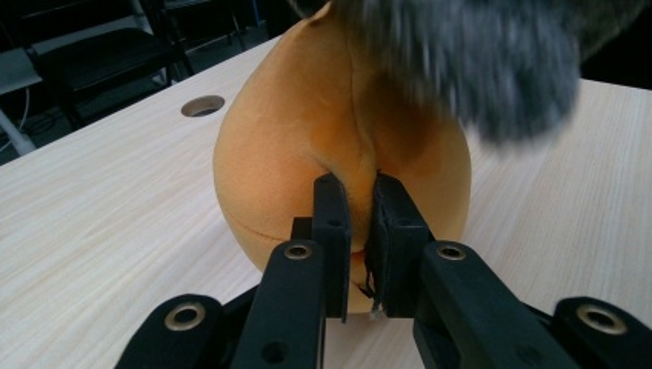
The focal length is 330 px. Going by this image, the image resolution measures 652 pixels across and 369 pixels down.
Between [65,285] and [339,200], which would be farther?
[65,285]

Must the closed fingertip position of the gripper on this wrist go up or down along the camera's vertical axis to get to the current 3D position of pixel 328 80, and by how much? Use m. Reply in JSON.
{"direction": "up", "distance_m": 0.038}

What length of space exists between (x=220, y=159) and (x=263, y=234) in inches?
1.26

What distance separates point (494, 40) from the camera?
78 mm

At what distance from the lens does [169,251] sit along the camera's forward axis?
8.85 inches

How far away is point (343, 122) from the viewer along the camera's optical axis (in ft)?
0.328

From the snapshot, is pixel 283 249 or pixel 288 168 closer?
pixel 283 249

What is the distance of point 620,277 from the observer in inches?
7.27

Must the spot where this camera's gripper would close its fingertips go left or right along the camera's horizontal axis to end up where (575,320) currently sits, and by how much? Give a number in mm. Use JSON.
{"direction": "right", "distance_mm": 32}

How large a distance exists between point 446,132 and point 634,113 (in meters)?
0.299

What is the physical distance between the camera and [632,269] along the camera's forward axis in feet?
0.615

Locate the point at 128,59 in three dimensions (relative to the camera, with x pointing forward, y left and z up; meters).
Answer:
(1.191, 0.711, 0.452)

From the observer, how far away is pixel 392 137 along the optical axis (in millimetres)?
108

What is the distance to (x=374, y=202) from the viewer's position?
0.095m

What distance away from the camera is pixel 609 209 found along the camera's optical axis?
221mm

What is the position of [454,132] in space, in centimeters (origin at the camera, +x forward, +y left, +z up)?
(12.5, -4.8, 1.9)

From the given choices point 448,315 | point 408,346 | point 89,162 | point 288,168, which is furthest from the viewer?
point 89,162

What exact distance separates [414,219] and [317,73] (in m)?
0.050

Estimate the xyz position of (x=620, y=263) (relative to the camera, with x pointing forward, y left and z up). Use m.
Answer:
(0.191, -0.169, -0.045)

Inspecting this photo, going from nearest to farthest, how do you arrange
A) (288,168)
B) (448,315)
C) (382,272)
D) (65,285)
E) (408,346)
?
(448,315), (382,272), (288,168), (408,346), (65,285)

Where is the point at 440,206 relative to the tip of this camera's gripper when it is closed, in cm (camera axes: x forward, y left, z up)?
(1.1, -3.3, -0.1)

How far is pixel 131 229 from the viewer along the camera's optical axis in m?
0.243

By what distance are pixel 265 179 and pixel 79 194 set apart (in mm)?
255

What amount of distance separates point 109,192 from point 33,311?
0.342 ft

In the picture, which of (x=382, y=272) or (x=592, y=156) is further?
(x=592, y=156)

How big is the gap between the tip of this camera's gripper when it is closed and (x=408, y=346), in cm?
9.6

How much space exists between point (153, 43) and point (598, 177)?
4.788 feet
